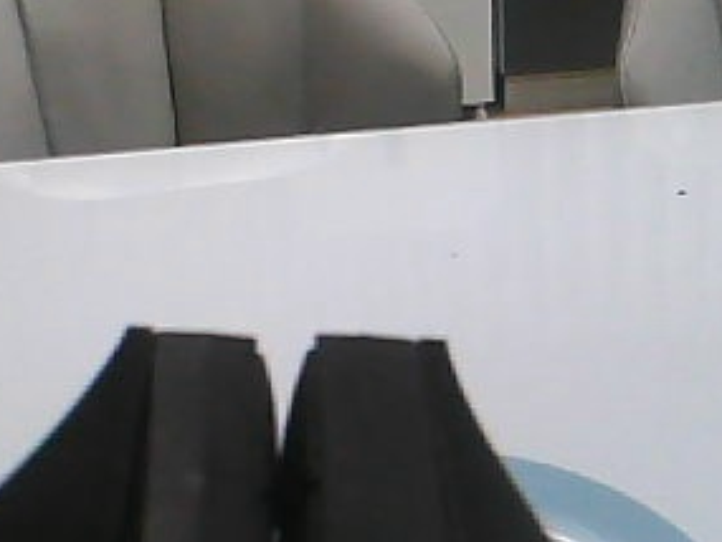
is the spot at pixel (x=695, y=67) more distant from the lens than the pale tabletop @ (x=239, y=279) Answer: Yes.
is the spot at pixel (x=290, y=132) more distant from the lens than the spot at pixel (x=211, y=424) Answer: Yes.
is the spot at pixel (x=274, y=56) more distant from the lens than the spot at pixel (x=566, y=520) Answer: Yes.
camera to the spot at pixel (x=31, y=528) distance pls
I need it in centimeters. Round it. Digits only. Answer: 8
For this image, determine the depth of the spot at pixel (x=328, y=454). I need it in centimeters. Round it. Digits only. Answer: 10
